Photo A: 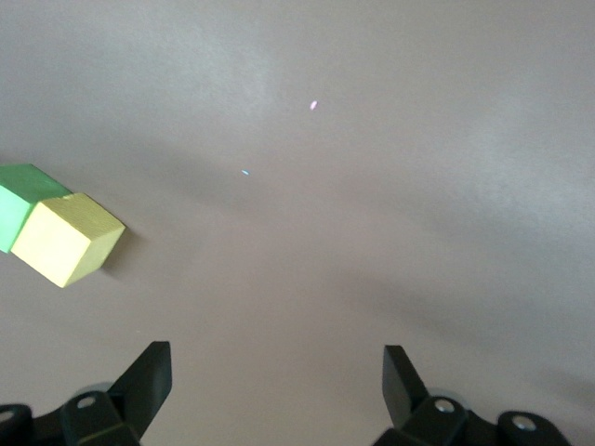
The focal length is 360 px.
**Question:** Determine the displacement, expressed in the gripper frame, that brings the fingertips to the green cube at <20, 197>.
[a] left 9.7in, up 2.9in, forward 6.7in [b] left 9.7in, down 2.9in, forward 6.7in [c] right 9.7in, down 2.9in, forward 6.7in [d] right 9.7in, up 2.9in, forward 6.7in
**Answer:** a

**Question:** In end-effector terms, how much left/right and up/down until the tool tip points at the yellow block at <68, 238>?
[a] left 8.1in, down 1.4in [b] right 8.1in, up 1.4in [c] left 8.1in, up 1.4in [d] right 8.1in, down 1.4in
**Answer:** c

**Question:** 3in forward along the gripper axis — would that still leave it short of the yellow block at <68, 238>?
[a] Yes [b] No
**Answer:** a

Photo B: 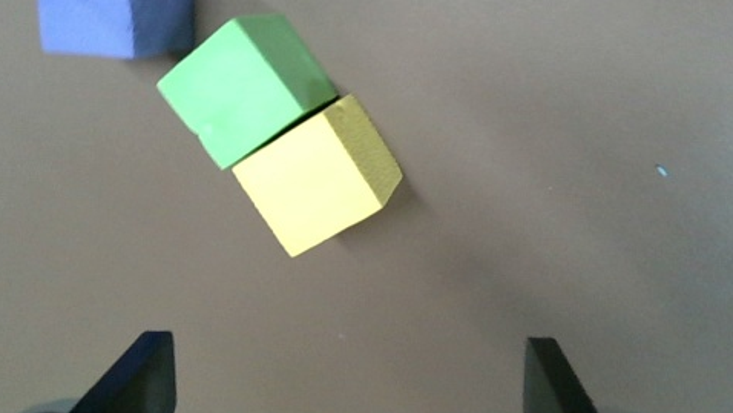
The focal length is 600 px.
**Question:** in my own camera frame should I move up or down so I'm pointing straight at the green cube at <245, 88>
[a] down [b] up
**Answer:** b

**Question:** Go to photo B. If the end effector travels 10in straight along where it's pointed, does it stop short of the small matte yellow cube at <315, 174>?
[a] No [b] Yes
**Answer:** a

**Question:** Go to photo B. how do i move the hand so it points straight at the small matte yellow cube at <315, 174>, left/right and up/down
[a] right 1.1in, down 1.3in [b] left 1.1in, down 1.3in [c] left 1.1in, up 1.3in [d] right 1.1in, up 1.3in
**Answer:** c

